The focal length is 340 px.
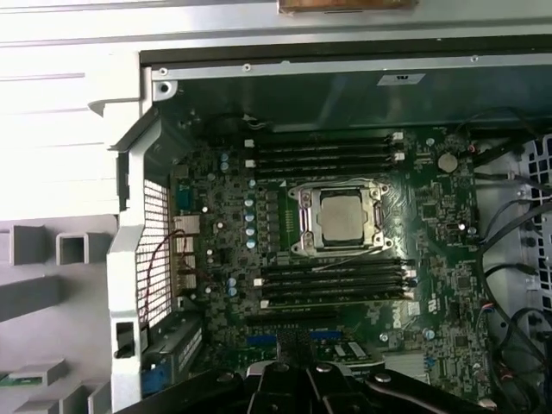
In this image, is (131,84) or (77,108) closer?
(131,84)

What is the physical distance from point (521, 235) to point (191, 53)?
0.370 meters

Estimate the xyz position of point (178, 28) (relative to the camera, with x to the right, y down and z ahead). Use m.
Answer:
(-0.106, -0.203, 0.380)

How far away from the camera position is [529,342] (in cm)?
32.3

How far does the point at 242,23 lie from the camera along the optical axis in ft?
1.252

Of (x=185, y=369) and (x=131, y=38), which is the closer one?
(x=185, y=369)

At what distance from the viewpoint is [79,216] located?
359 mm

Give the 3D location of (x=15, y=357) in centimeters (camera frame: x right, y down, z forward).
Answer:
(-26.4, 15.0, 34.6)

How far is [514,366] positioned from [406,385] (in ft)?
1.075

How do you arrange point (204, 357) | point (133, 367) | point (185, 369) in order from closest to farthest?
point (133, 367) < point (185, 369) < point (204, 357)

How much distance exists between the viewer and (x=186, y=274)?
1.066ft

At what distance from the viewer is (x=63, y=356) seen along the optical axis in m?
0.348

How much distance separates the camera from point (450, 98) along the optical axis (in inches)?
11.14

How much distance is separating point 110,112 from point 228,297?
206 millimetres

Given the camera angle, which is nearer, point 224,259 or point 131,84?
point 131,84

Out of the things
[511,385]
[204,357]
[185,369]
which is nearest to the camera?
[185,369]

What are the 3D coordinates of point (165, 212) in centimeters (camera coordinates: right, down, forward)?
(-9.6, 0.2, 30.1)

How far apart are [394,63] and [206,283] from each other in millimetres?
251

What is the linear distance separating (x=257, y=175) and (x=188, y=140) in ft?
0.284

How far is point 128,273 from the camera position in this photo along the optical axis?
19.2 centimetres

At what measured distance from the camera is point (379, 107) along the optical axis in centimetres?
29.6

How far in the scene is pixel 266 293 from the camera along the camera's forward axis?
1.087 ft

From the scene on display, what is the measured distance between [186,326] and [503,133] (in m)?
0.381
